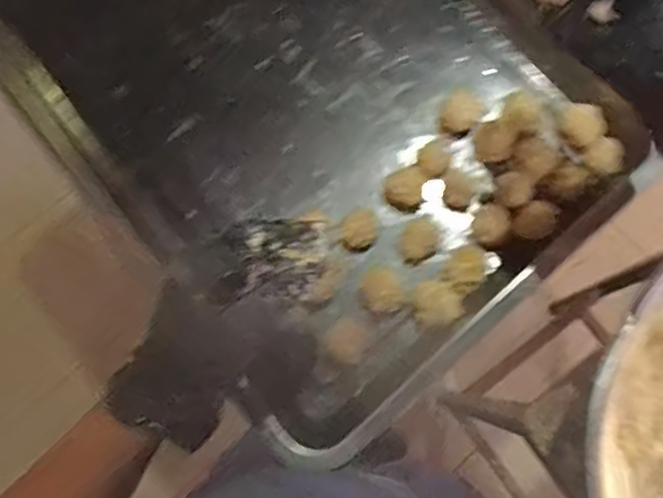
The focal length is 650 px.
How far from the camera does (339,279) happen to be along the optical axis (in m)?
0.524

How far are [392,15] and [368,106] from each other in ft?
0.295

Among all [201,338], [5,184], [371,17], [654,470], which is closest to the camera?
[201,338]

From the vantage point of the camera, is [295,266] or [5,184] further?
[5,184]

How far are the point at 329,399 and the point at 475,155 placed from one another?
230 mm

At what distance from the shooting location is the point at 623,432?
44.4 centimetres

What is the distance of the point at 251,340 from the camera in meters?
0.369

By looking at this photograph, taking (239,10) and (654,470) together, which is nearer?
(654,470)

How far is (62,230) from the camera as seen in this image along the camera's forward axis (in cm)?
139.4

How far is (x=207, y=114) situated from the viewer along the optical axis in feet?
1.895

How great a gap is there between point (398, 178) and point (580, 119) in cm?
16.3

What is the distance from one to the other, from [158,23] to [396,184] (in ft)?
0.902

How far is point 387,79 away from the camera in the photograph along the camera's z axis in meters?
0.564

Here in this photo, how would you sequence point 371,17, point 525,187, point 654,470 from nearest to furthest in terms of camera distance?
point 654,470 → point 525,187 → point 371,17

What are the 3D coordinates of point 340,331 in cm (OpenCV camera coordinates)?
(0.9, 6.2, 51.8)

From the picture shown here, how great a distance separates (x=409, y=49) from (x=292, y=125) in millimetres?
125

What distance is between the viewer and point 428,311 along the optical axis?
0.506 metres

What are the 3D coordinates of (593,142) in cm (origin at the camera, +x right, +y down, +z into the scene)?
(21.9, -9.0, 52.3)

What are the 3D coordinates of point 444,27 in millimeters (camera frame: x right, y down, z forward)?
(103, -200, 565)

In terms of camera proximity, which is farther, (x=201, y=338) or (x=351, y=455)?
(x=351, y=455)

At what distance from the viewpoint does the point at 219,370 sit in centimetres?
36.5

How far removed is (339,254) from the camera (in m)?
0.521

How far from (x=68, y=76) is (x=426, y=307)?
0.398 m
